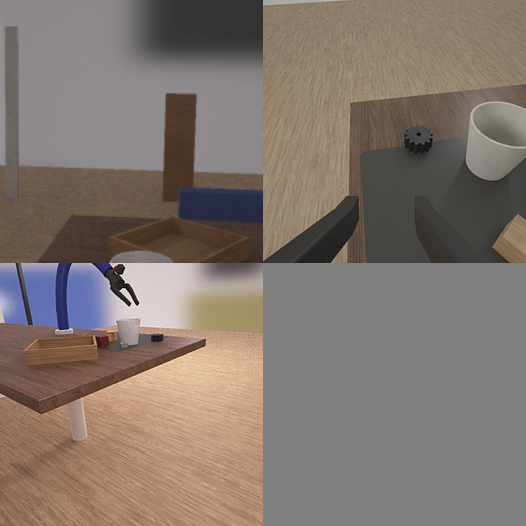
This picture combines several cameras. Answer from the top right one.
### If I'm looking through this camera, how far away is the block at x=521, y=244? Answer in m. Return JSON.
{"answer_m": 0.201}

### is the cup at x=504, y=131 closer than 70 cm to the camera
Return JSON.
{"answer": true}

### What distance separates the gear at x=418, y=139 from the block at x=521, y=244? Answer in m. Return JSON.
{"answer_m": 0.183}

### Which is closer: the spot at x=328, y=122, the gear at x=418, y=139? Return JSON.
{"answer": "gear at x=418, y=139"}

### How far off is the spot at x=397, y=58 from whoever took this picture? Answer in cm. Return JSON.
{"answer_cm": 202.3}

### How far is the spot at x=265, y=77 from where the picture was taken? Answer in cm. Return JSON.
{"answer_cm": 182.0}

